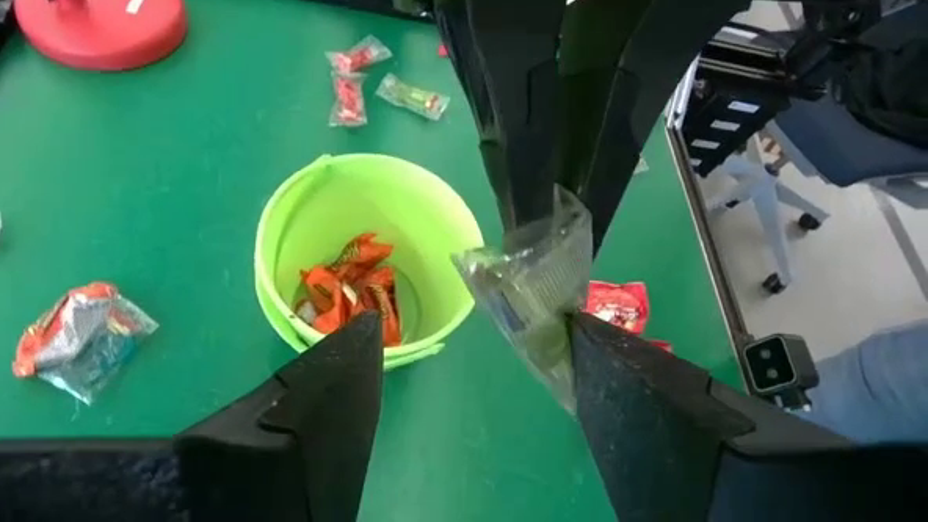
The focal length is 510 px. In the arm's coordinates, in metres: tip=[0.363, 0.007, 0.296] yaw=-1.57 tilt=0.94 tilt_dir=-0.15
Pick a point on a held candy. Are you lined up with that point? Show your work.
Held candy: pixel (529, 278)
Spot straight below the gripper: (478, 333)
Gap right in the picture ≈ 0.006 m
Gap up in the picture ≈ 0.005 m
Picture right, in the arm's axes = (cos(yaw), sin(yaw)) = (cos(-1.57), sin(-1.57)) = (0.001, -1.000)
Picture up, in the arm's axes = (-sin(yaw), cos(yaw)) = (1.000, 0.001)
Move = gap right × picture right + gap up × picture up = 0.006 × (0.001, -1.000) + 0.005 × (1.000, 0.001) = (0.005, -0.006) m
Target = tip + move = (0.363, 0.007) + (0.005, -0.006) = (0.368, 0.001) m
Length of the move = √(0.005² + (-0.006)²) = 0.008 m
Lined up (within 0.02 m)? 0.008 < 0.02, so yes
